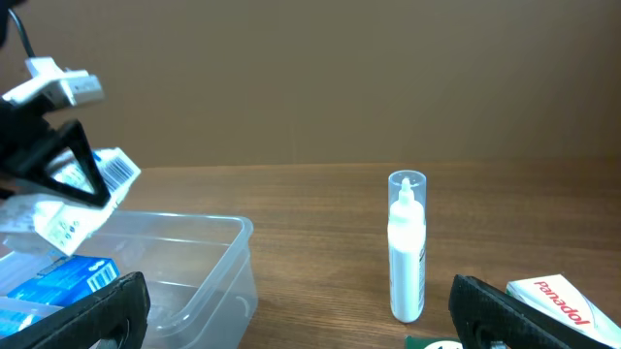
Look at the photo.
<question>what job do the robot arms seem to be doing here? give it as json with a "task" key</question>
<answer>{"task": "packing small items from the table into a clear plastic bin"}</answer>
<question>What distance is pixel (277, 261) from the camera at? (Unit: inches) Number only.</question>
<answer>15.7</answer>
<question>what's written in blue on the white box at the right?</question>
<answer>the lettering on that white box is actually red, not blue.</answer>
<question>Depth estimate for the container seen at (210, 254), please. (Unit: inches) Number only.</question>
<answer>13.4</answer>
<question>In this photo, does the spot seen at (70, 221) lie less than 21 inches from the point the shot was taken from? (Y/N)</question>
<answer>Y</answer>
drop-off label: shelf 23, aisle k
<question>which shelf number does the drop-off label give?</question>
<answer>shelf 23</answer>
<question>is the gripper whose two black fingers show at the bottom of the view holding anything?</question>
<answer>no, its fingers are open and there's nothing gripped between them.</answer>
